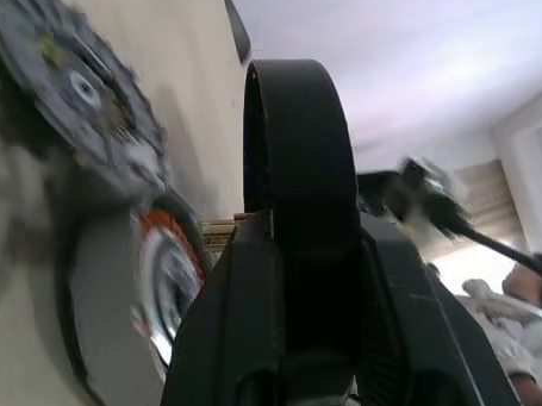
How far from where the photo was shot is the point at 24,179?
0.473 feet

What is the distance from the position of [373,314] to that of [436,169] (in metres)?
0.247

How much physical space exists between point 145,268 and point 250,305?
92mm

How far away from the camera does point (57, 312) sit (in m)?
0.143

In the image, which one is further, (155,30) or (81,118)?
(155,30)

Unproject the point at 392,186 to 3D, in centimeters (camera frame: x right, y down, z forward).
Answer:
(8.1, -1.1, 31.8)

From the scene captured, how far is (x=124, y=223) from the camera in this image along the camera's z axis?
15.1cm

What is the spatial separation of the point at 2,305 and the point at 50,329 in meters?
0.020

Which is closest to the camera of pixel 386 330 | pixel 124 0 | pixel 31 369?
pixel 386 330

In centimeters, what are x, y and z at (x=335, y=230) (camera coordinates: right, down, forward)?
(1.1, 0.5, 8.0)

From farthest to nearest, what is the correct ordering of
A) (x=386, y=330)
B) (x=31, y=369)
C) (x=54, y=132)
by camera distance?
(x=54, y=132) > (x=31, y=369) > (x=386, y=330)

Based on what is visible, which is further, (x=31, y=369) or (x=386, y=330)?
(x=31, y=369)

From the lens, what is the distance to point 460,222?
0.956ft

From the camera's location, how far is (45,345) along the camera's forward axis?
0.440ft

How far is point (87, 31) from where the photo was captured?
0.642 ft

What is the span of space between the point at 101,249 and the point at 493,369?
0.117m

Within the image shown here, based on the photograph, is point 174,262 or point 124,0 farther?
point 124,0

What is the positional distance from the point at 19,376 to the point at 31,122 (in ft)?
0.267

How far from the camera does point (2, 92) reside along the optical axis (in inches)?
5.69

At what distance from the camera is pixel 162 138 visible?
21.0 centimetres

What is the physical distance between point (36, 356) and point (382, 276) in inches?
4.14

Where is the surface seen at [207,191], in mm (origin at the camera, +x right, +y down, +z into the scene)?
(-49, -9, 365)

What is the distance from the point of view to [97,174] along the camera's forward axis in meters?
0.159
